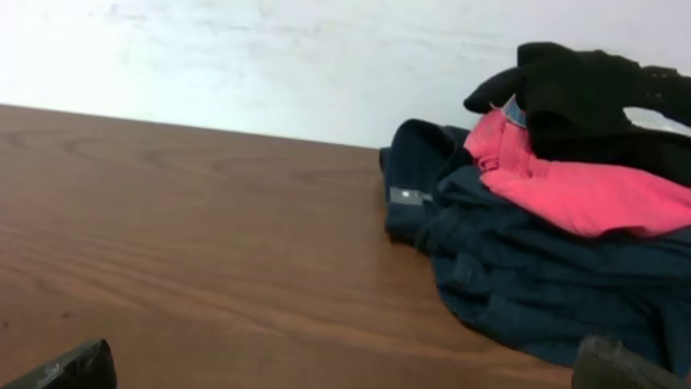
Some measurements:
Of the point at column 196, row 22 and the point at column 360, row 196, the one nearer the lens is the point at column 360, row 196.
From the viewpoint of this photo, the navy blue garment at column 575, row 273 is 338 mm away.
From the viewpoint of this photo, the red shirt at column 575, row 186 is 339 mm away.
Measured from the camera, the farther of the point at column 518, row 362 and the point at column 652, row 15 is the point at column 652, row 15.
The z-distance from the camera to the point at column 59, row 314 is 331 mm.
